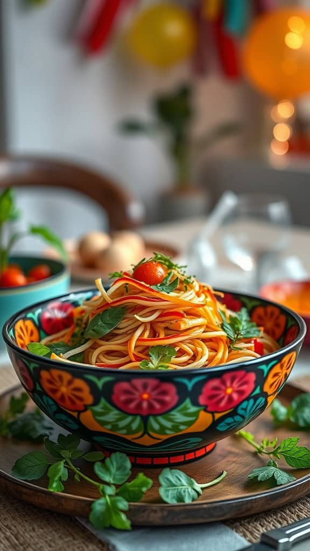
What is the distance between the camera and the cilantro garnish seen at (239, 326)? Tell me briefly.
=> It's about 797mm away.
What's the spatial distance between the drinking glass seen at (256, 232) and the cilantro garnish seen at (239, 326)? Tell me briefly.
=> ~459mm
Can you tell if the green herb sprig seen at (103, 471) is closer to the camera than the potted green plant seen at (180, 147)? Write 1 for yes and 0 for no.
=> 1
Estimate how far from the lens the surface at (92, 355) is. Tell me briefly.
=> The camera is 758mm from the surface at (92, 355).
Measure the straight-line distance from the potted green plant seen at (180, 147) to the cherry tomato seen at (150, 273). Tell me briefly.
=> About 2493mm apart.
